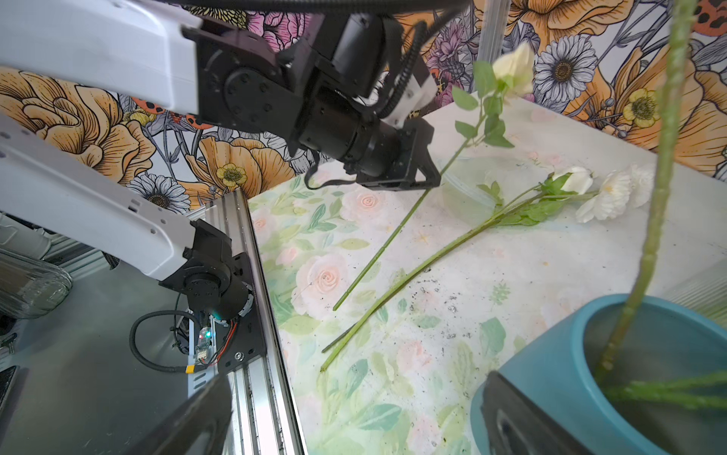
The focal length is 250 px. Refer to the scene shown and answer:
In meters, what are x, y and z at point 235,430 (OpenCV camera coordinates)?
(-0.154, 0.225, 0.324)

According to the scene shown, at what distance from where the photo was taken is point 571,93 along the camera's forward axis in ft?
1.836

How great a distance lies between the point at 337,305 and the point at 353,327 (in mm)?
46

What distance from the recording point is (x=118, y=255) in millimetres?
269

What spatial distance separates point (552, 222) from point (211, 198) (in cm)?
70.5

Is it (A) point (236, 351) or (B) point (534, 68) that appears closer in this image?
(A) point (236, 351)

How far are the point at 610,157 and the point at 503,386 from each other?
0.595 metres

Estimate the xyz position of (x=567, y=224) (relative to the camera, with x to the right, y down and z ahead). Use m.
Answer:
(0.333, -0.025, 0.400)

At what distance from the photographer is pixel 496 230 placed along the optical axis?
0.418 meters

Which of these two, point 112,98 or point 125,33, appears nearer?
point 125,33

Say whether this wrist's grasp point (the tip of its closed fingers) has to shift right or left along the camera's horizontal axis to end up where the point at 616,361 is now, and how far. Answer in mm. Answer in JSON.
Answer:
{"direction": "right", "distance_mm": 148}

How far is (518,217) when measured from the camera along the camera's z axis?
40.5cm

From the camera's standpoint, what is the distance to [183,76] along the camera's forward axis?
0.179m

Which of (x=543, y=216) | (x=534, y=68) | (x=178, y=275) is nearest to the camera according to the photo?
(x=178, y=275)

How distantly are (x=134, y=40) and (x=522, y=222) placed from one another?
48.8cm

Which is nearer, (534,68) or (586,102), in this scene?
(586,102)

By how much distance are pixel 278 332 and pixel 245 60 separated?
1.093ft

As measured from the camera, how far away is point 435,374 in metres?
0.315

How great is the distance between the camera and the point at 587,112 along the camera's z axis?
21.52 inches

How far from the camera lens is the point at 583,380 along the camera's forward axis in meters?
0.110

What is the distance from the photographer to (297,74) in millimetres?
206

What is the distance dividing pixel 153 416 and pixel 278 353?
0.183 m

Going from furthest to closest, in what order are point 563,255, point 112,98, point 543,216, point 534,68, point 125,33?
point 534,68 > point 112,98 > point 543,216 > point 563,255 > point 125,33

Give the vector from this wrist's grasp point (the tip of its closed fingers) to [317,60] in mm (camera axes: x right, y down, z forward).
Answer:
(-31, -186, 110)

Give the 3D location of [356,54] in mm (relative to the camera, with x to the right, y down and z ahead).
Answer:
(0, -141, 206)

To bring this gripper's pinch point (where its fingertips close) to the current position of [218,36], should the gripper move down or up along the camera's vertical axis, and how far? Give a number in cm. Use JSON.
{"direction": "up", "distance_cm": 18.4}

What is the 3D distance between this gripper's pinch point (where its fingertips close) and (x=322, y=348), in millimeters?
287
